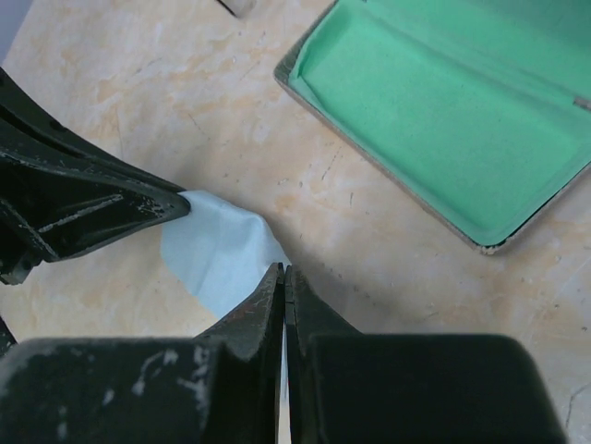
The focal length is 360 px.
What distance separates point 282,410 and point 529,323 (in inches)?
4.35

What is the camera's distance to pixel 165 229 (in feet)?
0.770

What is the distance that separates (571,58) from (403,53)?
0.085 m

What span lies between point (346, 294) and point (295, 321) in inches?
3.65

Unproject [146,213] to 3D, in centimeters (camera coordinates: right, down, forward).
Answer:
(-8.6, -0.7, 20.9)

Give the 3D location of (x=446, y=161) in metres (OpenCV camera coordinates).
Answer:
(0.070, -0.029, 0.167)

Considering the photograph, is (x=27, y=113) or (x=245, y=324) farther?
(x=27, y=113)

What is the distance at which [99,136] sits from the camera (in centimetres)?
33.7

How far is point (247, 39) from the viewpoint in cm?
26.4

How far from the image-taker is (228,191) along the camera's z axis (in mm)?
235

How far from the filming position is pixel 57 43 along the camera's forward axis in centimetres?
44.7

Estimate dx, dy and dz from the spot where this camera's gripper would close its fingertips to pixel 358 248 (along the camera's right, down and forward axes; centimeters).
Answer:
(3.5, -0.9, 3.2)

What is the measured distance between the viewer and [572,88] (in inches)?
5.23

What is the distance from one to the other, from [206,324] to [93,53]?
34.3 cm

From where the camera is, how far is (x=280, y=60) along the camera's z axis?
9.54 inches

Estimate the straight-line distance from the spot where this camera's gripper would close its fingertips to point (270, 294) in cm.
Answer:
4.1

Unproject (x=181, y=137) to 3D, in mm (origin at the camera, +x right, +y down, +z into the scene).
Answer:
(-87, -67, 275)

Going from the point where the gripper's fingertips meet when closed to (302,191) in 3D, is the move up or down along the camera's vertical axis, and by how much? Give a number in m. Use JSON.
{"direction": "up", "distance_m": 0.039}

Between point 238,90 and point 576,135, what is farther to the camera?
point 238,90

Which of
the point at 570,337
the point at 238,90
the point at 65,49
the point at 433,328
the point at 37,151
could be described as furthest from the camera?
the point at 65,49

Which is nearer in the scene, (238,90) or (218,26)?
(238,90)

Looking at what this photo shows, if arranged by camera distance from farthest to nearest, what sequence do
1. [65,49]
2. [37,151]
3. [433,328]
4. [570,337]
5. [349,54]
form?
[65,49], [349,54], [37,151], [433,328], [570,337]

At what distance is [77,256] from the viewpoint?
0.686 feet

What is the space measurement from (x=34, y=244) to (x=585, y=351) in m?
0.259

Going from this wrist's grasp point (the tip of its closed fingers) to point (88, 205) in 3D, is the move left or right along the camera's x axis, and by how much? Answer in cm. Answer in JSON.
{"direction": "left", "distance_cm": 11.2}

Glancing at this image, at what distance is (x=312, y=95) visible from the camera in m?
0.206

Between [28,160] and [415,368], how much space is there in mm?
201
